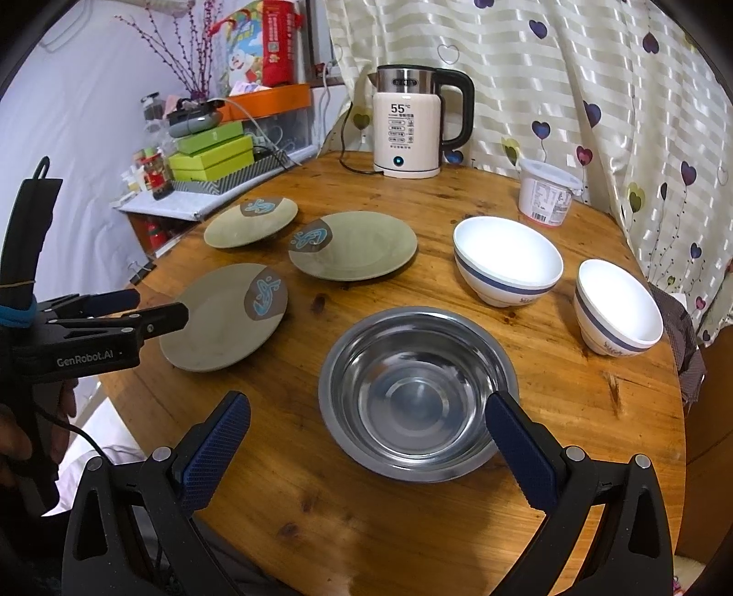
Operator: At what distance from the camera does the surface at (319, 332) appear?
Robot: 254 millimeters
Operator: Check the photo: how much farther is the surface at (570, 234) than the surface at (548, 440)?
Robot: 308 millimeters
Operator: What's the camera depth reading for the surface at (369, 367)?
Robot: 207 millimeters
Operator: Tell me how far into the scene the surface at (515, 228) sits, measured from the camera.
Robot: 263 millimeters
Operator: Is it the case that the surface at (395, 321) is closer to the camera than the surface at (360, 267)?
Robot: yes
